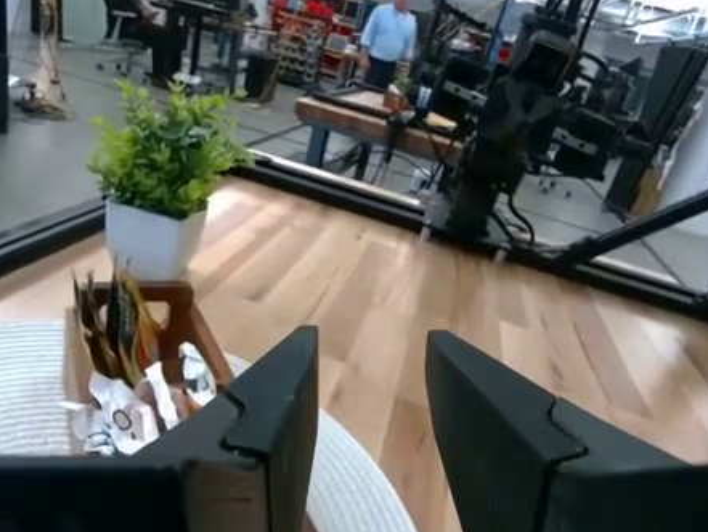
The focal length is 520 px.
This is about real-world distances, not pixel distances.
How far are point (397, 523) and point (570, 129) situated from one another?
0.443m

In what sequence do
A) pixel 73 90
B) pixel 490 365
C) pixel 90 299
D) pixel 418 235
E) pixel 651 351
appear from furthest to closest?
pixel 73 90, pixel 418 235, pixel 651 351, pixel 90 299, pixel 490 365

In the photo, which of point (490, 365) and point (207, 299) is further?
point (207, 299)

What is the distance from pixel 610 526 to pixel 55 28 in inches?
211.10

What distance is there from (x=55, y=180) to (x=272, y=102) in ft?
7.037

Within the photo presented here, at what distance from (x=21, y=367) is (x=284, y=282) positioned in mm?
256

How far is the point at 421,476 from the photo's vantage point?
0.327 meters

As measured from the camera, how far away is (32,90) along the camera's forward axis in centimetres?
434.2

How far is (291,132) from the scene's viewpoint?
4.542m

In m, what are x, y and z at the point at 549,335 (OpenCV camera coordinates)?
(0.215, 0.076, 0.580)

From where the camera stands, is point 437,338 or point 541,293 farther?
point 541,293

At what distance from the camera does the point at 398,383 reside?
0.414m

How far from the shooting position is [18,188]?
301.1cm

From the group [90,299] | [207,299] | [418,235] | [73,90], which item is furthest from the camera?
[73,90]

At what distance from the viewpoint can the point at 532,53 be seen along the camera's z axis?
0.559 m

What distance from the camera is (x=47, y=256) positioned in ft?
1.500

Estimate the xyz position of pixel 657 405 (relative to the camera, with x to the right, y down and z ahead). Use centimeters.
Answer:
(28.0, 12.9, 48.7)

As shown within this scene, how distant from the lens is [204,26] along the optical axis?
4.361m

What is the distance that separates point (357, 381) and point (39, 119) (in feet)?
16.289

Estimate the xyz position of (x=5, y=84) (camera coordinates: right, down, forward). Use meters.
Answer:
(-2.502, -1.303, 3.607)

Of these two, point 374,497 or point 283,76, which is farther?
point 283,76

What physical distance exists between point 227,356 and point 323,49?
4.221m

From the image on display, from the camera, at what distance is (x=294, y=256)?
0.598 meters
